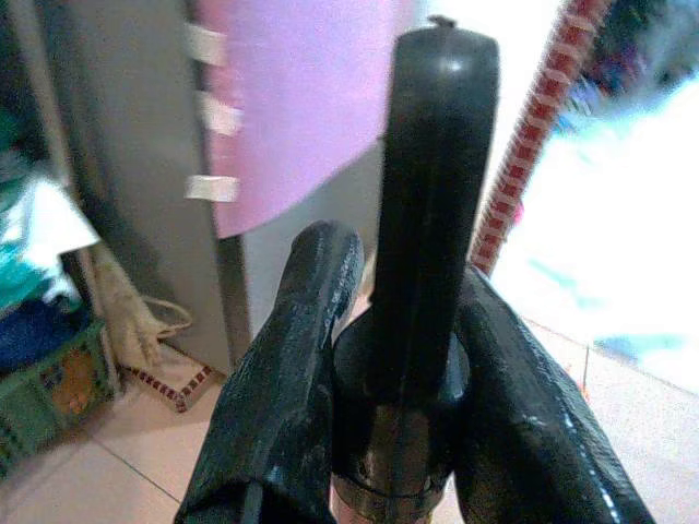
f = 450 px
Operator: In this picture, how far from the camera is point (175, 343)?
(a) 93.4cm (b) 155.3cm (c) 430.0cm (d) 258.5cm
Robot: (a) 93.4cm
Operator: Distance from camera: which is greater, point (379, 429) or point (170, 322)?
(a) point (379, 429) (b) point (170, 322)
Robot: (b) point (170, 322)
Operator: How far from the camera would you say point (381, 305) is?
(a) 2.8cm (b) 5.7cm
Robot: (b) 5.7cm
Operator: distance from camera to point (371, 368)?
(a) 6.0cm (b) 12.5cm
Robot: (a) 6.0cm
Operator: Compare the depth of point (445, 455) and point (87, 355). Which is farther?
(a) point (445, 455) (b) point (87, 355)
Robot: (b) point (87, 355)
